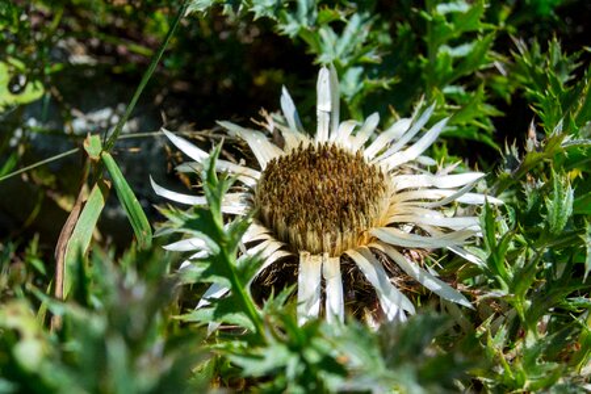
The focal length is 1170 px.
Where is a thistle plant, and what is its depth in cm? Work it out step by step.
Position in the image: (342, 205)
Opposite edges: (153, 181), (478, 229)
Apparent size = √((478 − 153)² + (229 − 181)²) = 329 px
True size ≈ 9.3 cm
Distance from the camera = focal length × true size ÷ apparent size = 1170 × 9.3 ÷ 329 = 33.1 cm
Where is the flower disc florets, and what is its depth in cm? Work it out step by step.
Position in the image: (322, 198)
Opposite edges: (255, 197), (388, 200)
Apparent size = √((388 − 255)² + (200 − 197)²) = 133 px
True size ≈ 3.7 cm
Distance from the camera = focal length × true size ÷ apparent size = 1170 × 3.7 ÷ 133 = 32.5 cm
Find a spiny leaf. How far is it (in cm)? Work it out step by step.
Position in the image: (558, 204)
Opposite edges: (556, 234), (562, 176)
Apparent size = √((562 − 556)² + (234 − 176)²) = 58 px
True size ≈ 1.6 cm
Distance from the camera = focal length × true size ÷ apparent size = 1170 × 1.6 ÷ 58 = 32.3 cm
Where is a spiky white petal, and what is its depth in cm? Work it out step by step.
Position in the image: (423, 276)
Opposite edges: (371, 244), (472, 307)
Apparent size = √((472 − 371)² + (307 − 244)²) = 119 px
True size ≈ 3.2 cm
Distance from the camera = focal length × true size ÷ apparent size = 1170 × 3.2 ÷ 119 = 31.5 cm
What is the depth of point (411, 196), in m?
0.338
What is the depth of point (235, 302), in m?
0.290
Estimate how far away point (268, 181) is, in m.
0.336
